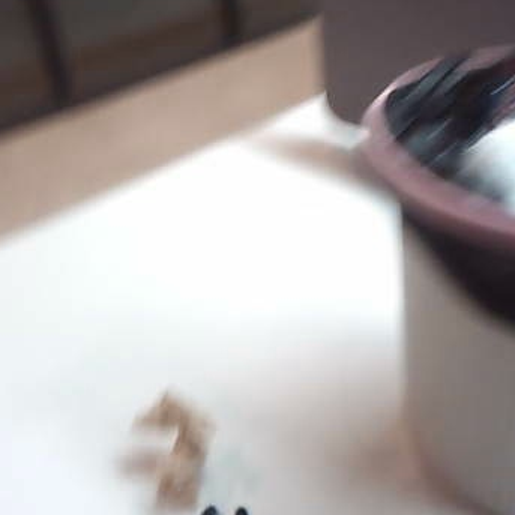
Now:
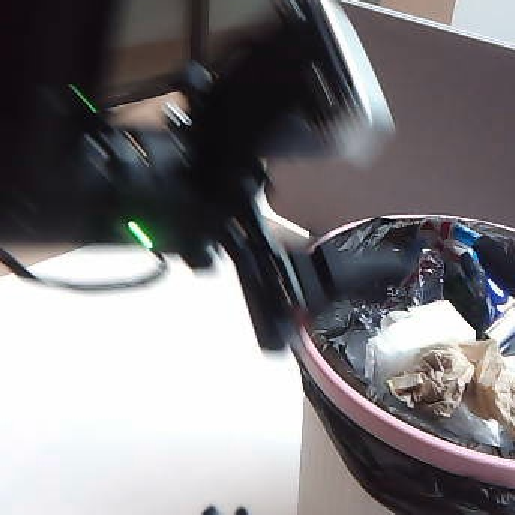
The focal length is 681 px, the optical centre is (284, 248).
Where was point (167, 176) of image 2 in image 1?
moved
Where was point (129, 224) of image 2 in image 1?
moved
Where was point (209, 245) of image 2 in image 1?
moved
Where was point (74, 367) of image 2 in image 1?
[159, 283]
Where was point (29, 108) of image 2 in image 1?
moved
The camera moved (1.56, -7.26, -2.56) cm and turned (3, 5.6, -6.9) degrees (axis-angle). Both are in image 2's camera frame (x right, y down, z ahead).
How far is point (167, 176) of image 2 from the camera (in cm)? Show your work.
Same point in image 1: it moved, so can't triangulate
Depth by eye ≈ 28.8 cm
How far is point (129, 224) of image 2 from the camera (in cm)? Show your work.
Same point in image 1: it moved, so can't triangulate
Depth by eye ≈ 28.1 cm
